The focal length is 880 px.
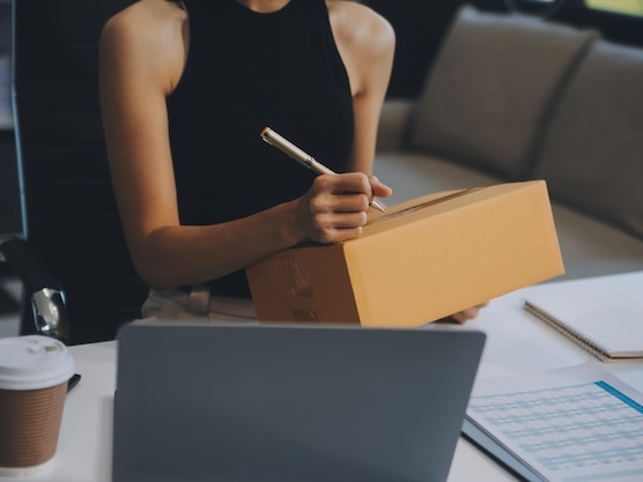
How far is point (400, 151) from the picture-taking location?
10.9 feet

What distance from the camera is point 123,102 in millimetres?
1354

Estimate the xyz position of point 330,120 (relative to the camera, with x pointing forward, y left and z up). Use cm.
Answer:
(151, -1, 21)

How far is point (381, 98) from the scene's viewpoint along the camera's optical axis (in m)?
1.63

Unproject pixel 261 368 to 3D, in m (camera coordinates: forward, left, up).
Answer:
(0.74, 0.05, -0.11)

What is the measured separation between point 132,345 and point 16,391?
141 millimetres

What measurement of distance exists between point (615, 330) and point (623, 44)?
1.91 meters

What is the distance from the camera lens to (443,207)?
1094 millimetres

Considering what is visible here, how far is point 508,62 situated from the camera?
293 centimetres

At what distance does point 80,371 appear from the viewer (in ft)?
3.48

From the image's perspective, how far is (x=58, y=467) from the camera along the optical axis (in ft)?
2.87

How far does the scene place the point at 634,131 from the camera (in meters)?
2.40

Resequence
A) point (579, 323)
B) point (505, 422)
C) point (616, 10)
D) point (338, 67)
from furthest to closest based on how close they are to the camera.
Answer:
point (616, 10), point (338, 67), point (579, 323), point (505, 422)

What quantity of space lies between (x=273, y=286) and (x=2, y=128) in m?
2.10

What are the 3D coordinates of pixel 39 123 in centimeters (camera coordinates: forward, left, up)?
(158, 50, 21)

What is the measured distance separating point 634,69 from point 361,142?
4.06ft

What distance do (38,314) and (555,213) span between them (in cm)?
170

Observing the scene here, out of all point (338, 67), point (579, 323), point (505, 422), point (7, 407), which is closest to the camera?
point (7, 407)

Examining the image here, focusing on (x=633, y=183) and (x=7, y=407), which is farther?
(x=633, y=183)

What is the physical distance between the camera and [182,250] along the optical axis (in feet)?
4.30

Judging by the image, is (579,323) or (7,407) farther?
(579,323)

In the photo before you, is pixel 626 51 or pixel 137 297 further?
pixel 626 51

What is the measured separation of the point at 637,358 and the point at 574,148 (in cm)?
148
